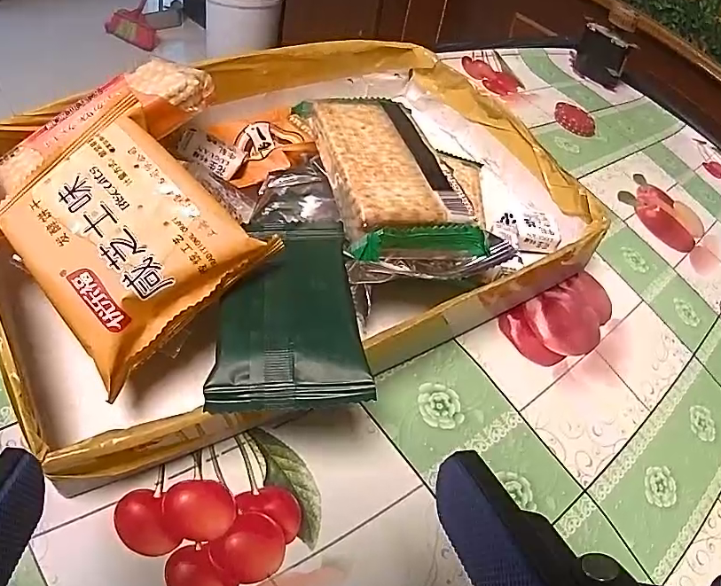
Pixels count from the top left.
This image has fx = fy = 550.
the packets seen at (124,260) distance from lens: 17 centimetres
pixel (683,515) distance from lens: 21 centimetres
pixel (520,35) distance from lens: 128 centimetres
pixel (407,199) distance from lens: 20 centimetres
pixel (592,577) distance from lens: 7 centimetres
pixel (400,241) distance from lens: 19 centimetres
